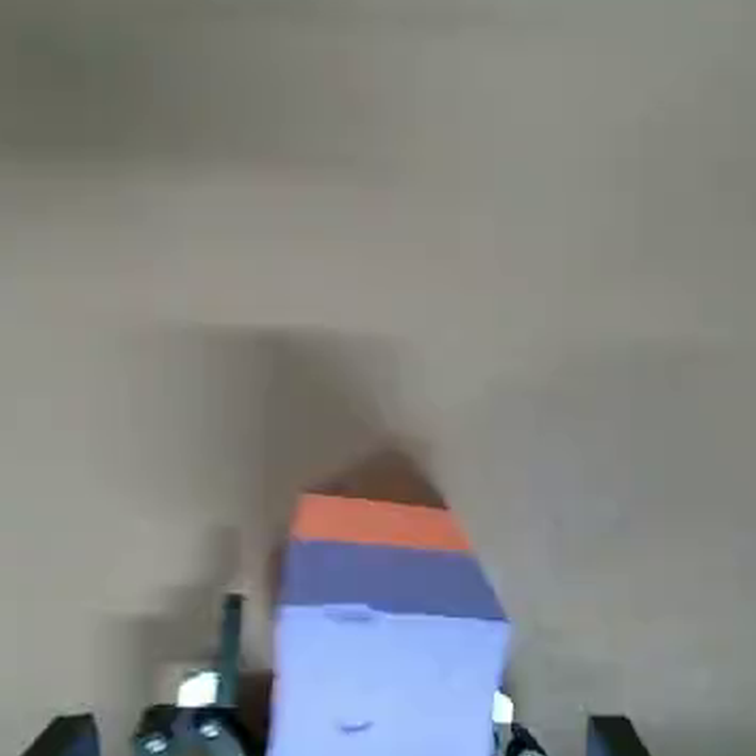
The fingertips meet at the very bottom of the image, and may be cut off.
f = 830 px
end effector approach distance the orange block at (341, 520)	12.7 cm.
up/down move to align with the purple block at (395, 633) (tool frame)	0.2 cm up.
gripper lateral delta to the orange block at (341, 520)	1.0 cm left.
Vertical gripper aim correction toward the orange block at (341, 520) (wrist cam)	Up.
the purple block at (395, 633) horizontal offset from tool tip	0.8 cm right.
